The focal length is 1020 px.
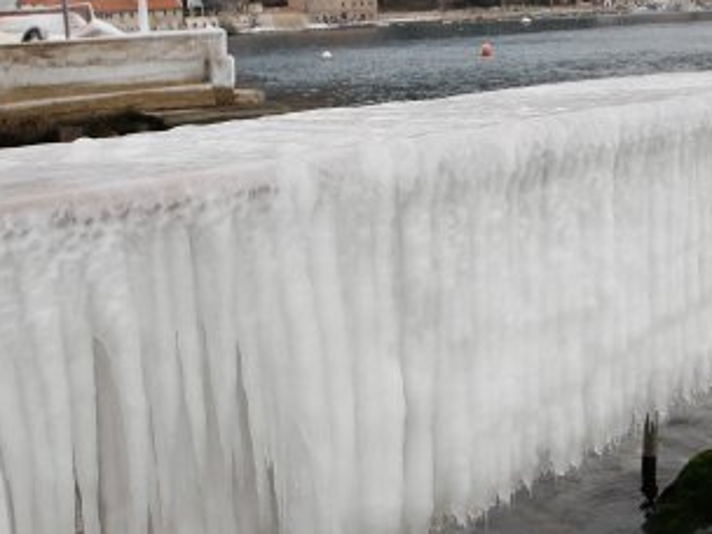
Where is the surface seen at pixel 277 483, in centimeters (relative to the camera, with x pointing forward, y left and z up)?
(303, 22, -63)

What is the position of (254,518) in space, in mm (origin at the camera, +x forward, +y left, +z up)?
(3069, 294, -742)

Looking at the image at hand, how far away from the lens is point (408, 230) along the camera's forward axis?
10.3 ft

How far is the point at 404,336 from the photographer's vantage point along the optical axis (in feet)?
10.5

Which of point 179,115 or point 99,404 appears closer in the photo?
point 99,404

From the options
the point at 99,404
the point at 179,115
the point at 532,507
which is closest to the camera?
the point at 99,404

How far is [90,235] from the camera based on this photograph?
8.37 ft

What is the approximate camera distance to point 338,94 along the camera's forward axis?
4546 centimetres

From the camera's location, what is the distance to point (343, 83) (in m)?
66.3

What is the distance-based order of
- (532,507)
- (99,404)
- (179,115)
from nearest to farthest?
(99,404) < (532,507) < (179,115)

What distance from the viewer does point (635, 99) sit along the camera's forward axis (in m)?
4.75

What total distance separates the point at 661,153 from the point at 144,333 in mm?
2348

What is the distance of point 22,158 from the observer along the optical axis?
398 centimetres

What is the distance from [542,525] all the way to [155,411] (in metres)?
5.85

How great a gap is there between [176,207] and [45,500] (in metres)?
0.80

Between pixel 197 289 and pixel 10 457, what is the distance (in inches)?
24.4

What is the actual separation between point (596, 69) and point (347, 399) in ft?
222

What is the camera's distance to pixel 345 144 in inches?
126

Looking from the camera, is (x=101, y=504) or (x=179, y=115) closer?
(x=101, y=504)

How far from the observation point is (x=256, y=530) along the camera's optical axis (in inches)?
122

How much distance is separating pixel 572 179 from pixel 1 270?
6.72ft

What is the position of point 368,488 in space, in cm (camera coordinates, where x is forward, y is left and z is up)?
(315, -5, -67)

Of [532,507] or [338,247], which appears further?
[532,507]
